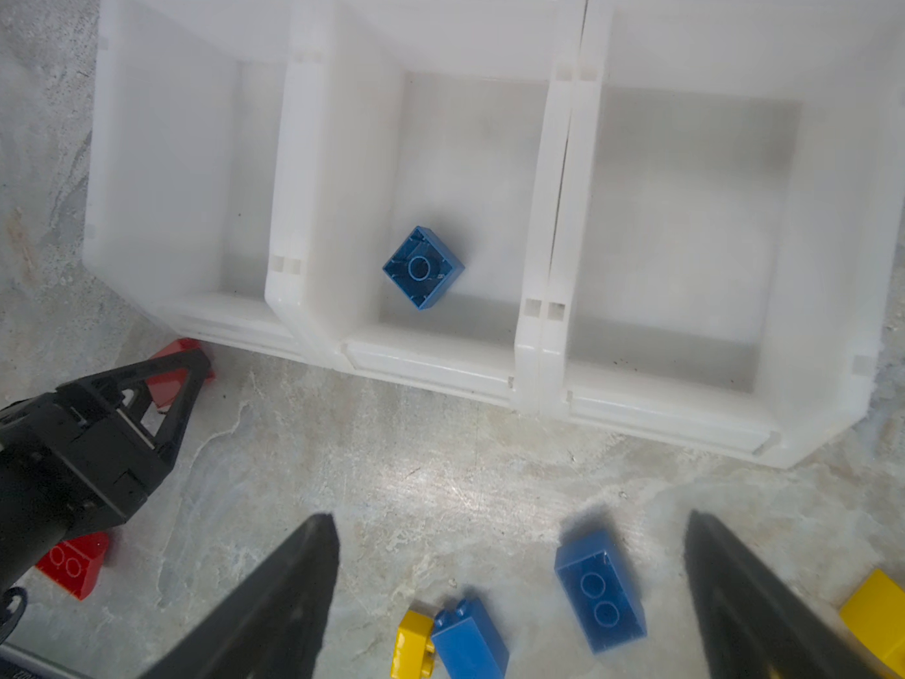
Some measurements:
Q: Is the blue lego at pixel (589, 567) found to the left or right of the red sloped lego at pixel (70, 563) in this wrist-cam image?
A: right
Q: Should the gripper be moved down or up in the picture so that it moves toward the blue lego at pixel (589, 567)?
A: down
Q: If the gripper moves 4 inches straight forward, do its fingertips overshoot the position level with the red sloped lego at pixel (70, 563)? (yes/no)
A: no
